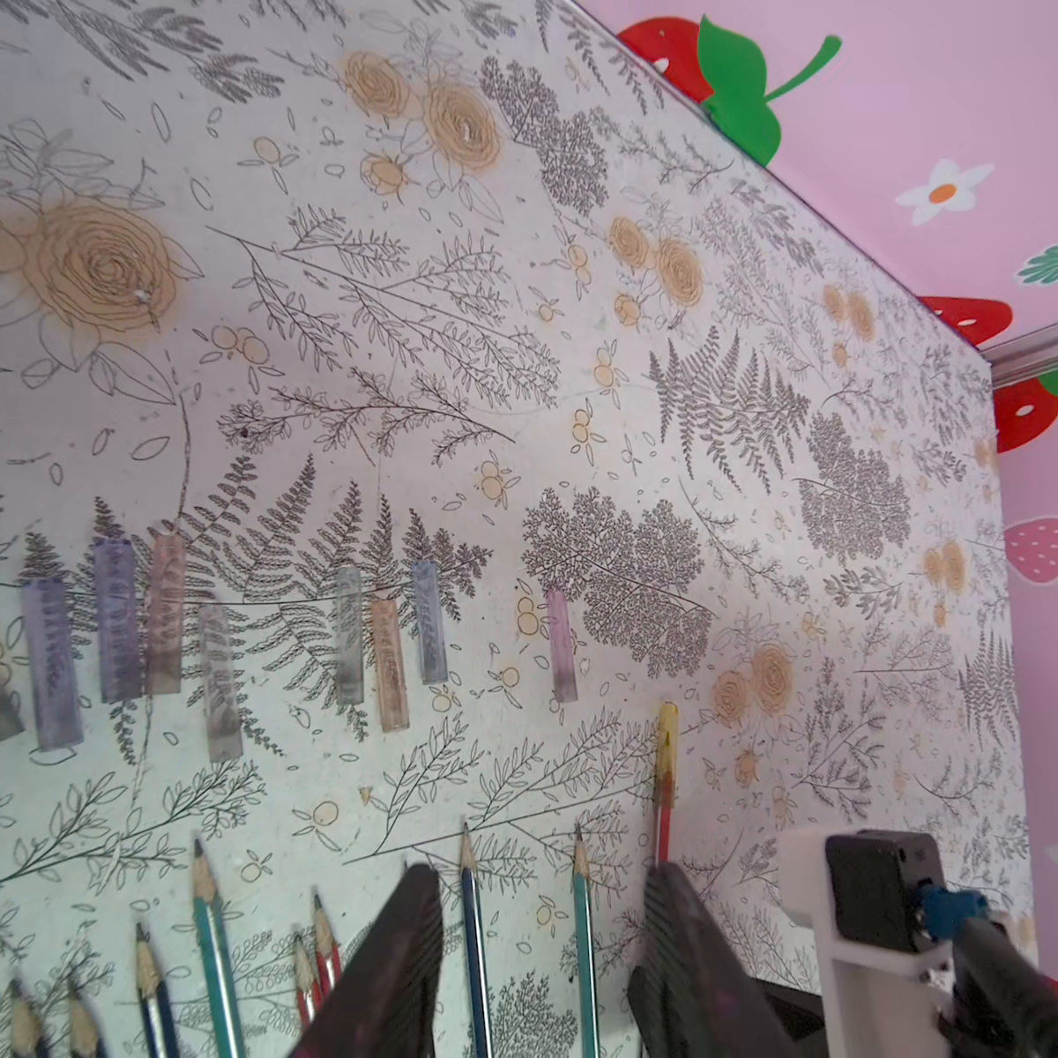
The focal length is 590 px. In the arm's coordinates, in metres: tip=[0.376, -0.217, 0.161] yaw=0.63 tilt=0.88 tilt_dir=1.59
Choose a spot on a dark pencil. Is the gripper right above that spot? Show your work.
Dark pencil: pixel (151, 986)
Spot straight below the gripper: (319, 775)
Offset right in the picture ≈ -0.045 m
Offset up in the picture ≈ -0.051 m
Picture right, in the arm's axes = (cos(yaw), sin(yaw)) = (cos(0.63), sin(0.63)) = (0.808, 0.589)
Picture up, in the arm's axes = (-sin(yaw), cos(yaw)) = (-0.589, 0.808)
Move = offset right × picture right + offset up × picture up = -0.045 × (0.808, 0.589) + (-0.051) × (-0.589, 0.808) = (-0.006, -0.068) m
New position = tip + move = (0.376, -0.217) + (-0.006, -0.068) = (0.370, -0.285) m
Distance to move = √((-0.006)² + (-0.068)²) = 0.068 m
Lined up (within 0.02 m)? 0.068 ≥ 0.02, so no
